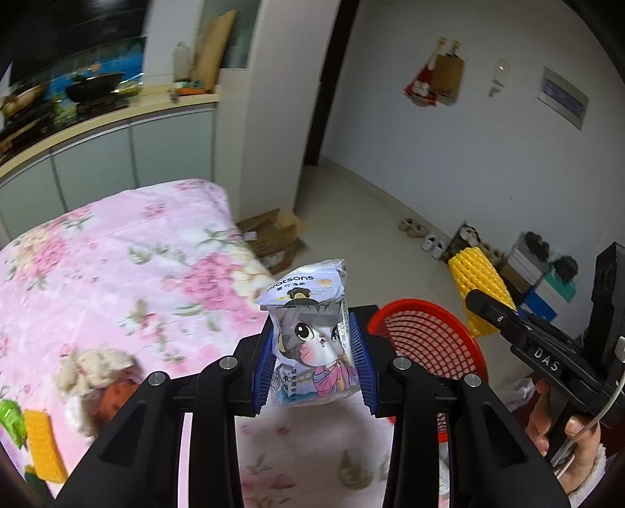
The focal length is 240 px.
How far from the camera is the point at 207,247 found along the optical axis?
11.59 inches

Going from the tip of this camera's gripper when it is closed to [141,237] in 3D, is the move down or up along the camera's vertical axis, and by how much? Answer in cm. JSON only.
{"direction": "up", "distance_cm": 6.7}

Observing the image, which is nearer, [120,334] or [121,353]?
[121,353]

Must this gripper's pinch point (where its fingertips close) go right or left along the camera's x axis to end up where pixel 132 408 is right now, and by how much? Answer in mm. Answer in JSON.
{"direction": "left", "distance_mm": 53}

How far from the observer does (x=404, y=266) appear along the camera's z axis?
1.456 metres

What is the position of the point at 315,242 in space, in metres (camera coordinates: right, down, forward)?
(0.017, -0.107, 1.445)

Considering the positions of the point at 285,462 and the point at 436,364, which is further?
the point at 436,364

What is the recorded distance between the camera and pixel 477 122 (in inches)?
46.18

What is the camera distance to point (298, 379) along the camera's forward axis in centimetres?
9.1

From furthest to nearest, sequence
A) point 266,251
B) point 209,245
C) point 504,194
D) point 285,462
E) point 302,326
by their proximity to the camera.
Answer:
point 504,194, point 266,251, point 209,245, point 285,462, point 302,326

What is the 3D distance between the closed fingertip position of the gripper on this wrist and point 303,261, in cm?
117.6

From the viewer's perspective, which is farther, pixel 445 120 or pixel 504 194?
pixel 445 120

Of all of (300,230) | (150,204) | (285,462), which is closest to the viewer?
(285,462)

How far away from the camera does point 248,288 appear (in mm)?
262

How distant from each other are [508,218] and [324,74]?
188.9 cm

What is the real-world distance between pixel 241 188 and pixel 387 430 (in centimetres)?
95.2

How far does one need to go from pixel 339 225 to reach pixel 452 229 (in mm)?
935

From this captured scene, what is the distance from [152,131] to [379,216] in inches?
64.46

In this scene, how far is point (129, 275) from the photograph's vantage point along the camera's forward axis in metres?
0.229

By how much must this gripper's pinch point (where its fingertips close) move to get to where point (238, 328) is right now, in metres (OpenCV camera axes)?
(-0.072, 0.032, 0.091)

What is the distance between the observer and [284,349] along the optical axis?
97 mm

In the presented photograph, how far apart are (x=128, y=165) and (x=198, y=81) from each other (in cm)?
49.5

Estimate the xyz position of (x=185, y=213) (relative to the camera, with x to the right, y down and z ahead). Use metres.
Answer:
(-0.201, -0.074, 0.340)

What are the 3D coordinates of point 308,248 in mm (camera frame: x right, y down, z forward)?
(-21, -67, 1393)

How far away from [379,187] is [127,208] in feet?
6.681

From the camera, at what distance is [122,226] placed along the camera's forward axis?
0.282 meters

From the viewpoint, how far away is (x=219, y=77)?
739 millimetres
